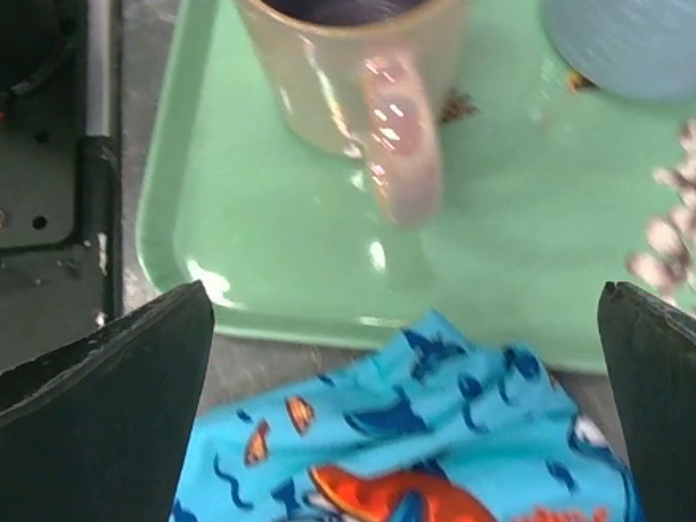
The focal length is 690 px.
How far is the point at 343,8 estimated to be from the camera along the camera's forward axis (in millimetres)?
325

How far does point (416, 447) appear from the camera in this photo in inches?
10.35

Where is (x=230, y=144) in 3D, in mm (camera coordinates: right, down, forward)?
(-53, -54, 319)

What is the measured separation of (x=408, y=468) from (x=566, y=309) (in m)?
0.096

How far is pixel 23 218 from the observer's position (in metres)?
0.311

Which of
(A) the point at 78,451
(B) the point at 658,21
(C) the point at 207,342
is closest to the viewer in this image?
(A) the point at 78,451

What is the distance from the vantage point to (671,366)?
105 mm

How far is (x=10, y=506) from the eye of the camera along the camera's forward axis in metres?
0.081

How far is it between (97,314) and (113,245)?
0.031 meters

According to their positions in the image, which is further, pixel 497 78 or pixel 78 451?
pixel 497 78

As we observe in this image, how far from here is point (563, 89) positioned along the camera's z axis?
31.4 cm

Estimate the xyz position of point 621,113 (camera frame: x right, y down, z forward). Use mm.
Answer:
(129, -69, 310)

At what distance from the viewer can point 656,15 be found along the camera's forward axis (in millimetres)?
250

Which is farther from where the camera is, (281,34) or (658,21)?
(658,21)

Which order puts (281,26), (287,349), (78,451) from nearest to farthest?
(78,451) < (281,26) < (287,349)

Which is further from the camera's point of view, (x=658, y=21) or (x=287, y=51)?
(x=658, y=21)

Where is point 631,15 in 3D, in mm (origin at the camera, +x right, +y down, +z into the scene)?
(113, -98, 258)

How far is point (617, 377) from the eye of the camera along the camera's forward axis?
0.135 metres

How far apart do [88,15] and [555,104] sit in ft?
0.752

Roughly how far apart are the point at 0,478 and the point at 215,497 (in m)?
0.211

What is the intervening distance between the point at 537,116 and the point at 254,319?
158 millimetres

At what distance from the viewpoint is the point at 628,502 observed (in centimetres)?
25.9
